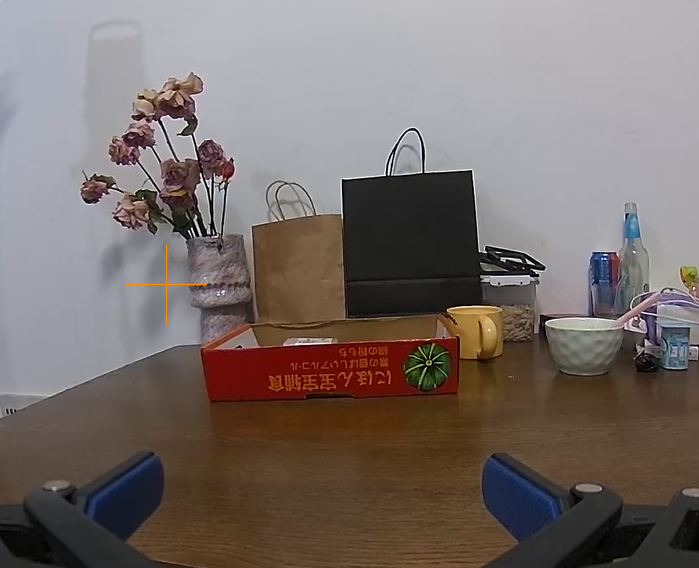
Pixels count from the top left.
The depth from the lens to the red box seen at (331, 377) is 23.6 inches.
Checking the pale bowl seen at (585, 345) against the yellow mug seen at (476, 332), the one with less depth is the pale bowl.
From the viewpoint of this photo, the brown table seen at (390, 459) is 16.2 inches away.
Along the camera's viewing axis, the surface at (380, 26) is 39.3 inches out.
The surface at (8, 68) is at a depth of 47.7 inches.
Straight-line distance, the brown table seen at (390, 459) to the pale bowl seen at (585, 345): 13.8 inches.
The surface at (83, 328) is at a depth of 47.2 inches.
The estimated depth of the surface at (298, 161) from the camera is 41.6 inches.
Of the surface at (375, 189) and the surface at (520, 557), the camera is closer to the surface at (520, 557).
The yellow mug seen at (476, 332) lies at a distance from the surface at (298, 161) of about 21.6 inches.
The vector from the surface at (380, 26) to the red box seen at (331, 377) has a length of 31.8 inches.
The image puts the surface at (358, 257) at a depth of 36.8 inches.
